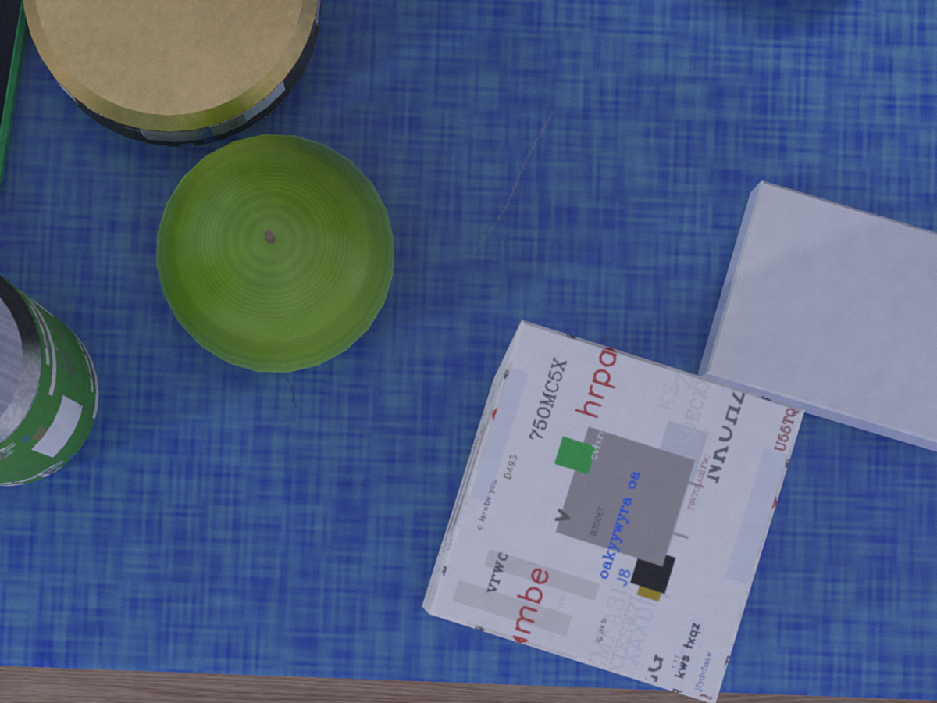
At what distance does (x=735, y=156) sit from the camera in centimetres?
79.6

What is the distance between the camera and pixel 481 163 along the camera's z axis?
2.605 ft

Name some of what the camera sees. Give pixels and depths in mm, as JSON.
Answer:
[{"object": "box", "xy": [613, 511], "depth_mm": 603}]

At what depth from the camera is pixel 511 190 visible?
31.24 inches

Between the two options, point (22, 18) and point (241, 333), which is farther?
point (22, 18)

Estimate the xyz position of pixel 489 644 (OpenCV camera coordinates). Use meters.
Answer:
(0.006, 0.086, 0.782)

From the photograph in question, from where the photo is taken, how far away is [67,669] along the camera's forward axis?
168.1 cm

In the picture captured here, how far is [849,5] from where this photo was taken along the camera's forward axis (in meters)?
0.801

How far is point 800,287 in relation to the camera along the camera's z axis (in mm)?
767

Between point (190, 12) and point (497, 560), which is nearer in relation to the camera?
point (497, 560)

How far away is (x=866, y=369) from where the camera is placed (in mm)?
765

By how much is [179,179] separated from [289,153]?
6.3 centimetres

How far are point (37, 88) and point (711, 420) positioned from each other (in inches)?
10.97

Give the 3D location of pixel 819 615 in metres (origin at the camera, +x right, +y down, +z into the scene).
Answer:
(0.104, 0.078, 0.785)

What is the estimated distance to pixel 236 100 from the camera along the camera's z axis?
759 mm

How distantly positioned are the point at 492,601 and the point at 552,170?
8.82 inches

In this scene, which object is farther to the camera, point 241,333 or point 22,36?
point 22,36

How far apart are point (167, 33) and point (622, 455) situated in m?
0.228
